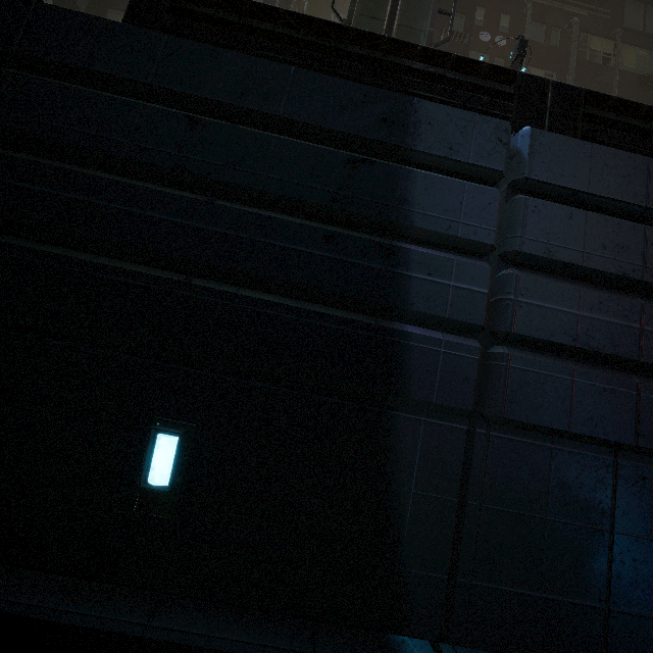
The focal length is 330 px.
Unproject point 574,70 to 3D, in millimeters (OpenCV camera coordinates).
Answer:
(13768, -14164, 18094)

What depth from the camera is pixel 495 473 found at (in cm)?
353

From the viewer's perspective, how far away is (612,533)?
3535 mm

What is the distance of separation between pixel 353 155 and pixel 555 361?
3.23m

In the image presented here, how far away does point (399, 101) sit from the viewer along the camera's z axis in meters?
3.90

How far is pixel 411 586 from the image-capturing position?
130 inches

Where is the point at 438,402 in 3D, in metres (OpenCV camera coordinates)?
(1.16, 0.79, 3.39)

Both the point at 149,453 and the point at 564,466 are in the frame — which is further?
the point at 564,466

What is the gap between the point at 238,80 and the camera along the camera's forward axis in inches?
149

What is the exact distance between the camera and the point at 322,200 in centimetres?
363

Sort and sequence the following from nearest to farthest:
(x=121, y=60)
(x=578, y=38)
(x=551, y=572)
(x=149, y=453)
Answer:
1. (x=149, y=453)
2. (x=551, y=572)
3. (x=121, y=60)
4. (x=578, y=38)

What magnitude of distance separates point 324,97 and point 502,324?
332cm

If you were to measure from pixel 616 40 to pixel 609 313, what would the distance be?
82.2 ft

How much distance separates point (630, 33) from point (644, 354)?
26840 millimetres

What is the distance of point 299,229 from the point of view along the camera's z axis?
3557mm

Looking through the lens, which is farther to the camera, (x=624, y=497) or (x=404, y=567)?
(x=624, y=497)

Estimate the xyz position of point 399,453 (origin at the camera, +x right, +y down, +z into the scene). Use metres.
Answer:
(0.78, 1.36, 3.49)

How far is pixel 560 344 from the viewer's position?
361 centimetres

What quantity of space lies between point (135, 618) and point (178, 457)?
141 cm

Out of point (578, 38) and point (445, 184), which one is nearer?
point (445, 184)

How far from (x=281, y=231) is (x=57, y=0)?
21154 mm

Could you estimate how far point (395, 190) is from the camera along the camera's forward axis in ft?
12.2

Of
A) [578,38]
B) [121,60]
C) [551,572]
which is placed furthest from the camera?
[578,38]
